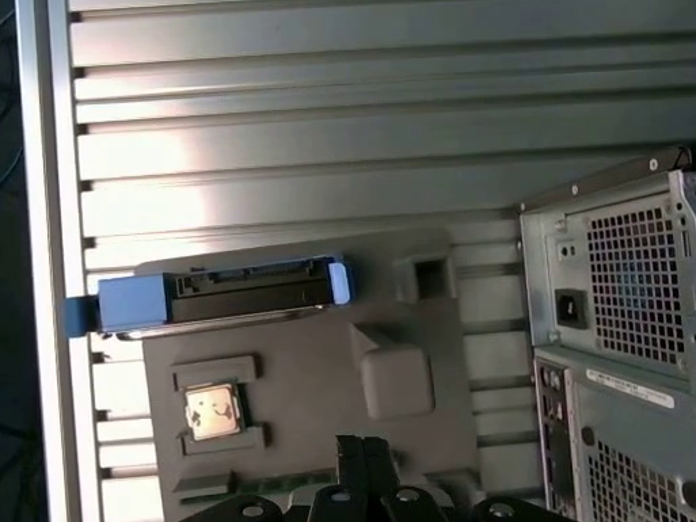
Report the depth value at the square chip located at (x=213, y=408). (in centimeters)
approximately 34.9 centimeters
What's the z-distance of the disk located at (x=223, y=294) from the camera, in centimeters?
approximately 21.7 centimeters
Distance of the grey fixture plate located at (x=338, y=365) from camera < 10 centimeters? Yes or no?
no
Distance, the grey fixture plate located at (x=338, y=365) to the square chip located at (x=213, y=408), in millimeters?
approximately 88 millimeters
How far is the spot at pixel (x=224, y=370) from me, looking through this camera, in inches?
approximately 14.0 inches
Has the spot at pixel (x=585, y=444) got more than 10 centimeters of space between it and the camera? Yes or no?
yes
